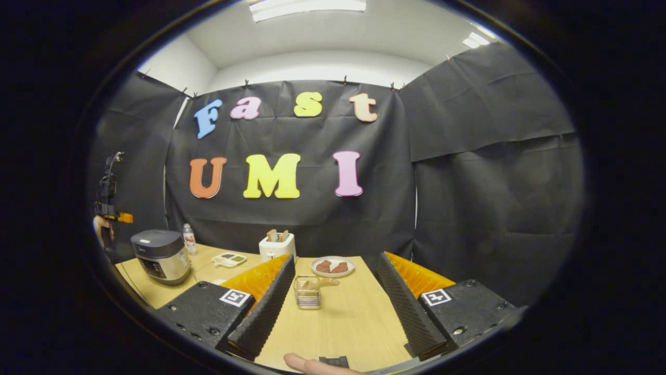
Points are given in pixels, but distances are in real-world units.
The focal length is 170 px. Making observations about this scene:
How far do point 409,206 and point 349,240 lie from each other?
451 mm

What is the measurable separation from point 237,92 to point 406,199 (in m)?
1.586

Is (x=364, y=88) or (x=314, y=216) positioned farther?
(x=364, y=88)

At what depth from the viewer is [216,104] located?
37.11 inches

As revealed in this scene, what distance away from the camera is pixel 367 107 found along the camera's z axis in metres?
1.096

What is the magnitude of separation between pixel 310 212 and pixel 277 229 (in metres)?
0.241

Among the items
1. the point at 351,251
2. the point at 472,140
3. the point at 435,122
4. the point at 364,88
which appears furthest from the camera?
the point at 364,88

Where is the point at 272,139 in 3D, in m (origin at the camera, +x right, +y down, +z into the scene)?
(-0.400, -0.376, 1.009)

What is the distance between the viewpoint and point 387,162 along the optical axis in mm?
1041

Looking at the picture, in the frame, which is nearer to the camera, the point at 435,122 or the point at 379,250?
the point at 435,122

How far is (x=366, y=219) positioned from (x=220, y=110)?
55.78 inches

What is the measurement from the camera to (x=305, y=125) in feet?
3.413

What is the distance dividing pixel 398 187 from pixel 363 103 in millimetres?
741

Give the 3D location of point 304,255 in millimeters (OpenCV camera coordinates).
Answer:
(-183, 452, 967)

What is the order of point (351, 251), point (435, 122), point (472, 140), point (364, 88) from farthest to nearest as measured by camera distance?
point (364, 88), point (351, 251), point (435, 122), point (472, 140)

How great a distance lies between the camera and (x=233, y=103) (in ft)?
3.203

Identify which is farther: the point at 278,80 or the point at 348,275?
the point at 278,80

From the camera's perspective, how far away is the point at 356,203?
1025 millimetres

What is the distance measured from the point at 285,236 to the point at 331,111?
38.28 inches

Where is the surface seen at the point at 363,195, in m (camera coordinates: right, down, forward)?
(0.178, 0.030, 1.031)

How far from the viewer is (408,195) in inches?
39.89

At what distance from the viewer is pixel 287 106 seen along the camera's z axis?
3.419ft

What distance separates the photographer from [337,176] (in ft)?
3.356
